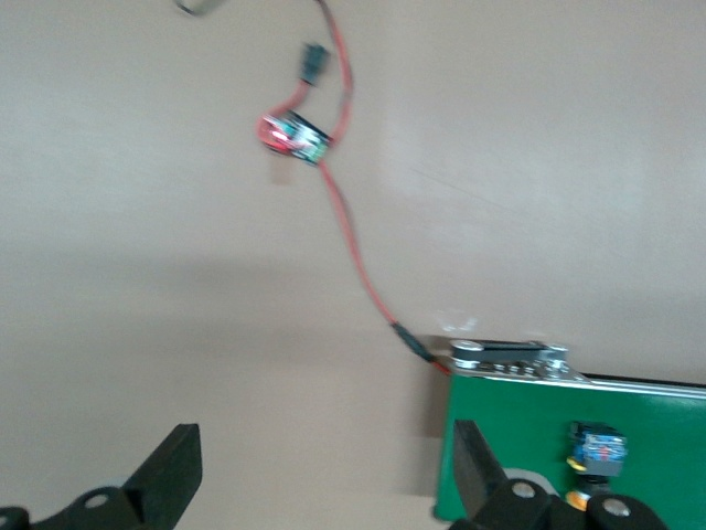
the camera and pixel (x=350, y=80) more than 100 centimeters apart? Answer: No
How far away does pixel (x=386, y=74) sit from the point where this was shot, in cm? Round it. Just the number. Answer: 44
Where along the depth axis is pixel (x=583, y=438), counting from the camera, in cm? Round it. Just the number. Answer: 40
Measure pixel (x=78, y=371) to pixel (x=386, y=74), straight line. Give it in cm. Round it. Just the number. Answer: 47
